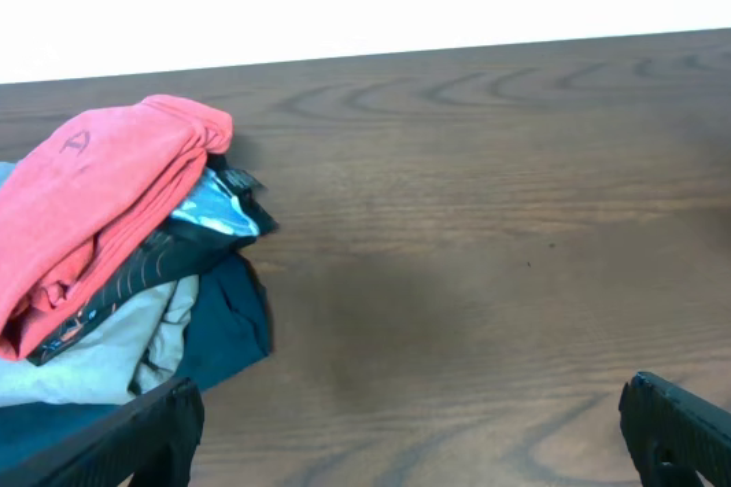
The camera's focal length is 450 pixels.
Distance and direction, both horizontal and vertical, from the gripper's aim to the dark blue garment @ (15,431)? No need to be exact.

Left by 30 cm and down by 21 cm

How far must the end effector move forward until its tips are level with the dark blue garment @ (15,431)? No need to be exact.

Roughly 17 cm

